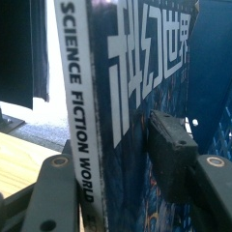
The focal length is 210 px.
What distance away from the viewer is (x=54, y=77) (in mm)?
1820

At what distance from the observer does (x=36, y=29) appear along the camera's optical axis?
5.094ft

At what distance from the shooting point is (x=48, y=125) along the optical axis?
156.5 centimetres

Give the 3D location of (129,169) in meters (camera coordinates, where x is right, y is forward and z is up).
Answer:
(0.005, 0.077, -0.020)

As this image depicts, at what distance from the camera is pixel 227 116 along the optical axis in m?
0.201

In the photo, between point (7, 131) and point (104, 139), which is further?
point (7, 131)

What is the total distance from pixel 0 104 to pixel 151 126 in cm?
160.6

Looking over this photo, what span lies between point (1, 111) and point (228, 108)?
159.5 cm

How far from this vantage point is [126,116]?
0.070 metres

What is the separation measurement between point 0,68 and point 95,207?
1.506 metres

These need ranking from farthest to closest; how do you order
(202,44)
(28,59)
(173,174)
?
(28,59) > (202,44) > (173,174)

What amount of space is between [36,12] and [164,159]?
66.96 inches

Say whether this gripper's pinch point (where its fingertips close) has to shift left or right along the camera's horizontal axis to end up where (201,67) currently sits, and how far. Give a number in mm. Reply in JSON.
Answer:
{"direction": "right", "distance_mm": 85}

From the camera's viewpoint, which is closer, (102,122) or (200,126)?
(102,122)

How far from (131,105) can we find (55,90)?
74.72 inches

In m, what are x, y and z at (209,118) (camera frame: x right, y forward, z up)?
(0.103, 0.238, -0.003)

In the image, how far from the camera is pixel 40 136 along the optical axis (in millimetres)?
1427

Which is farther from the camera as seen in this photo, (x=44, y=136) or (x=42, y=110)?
(x=42, y=110)

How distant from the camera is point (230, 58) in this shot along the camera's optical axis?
0.686 ft

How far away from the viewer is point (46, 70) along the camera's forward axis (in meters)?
1.777

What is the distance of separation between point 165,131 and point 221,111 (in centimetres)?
17.1

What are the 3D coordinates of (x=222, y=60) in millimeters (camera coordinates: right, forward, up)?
(106, 212, 55)

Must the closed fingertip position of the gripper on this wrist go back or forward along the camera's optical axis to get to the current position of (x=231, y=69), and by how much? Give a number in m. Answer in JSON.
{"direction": "forward", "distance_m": 0.099}

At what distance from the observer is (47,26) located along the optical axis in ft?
5.340

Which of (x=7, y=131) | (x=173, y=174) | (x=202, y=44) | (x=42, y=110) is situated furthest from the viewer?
(x=42, y=110)

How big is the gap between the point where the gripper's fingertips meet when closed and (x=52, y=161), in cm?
5.0

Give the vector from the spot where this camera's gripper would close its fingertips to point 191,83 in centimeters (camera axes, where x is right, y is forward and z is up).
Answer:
(7.9, 12.0, 4.2)
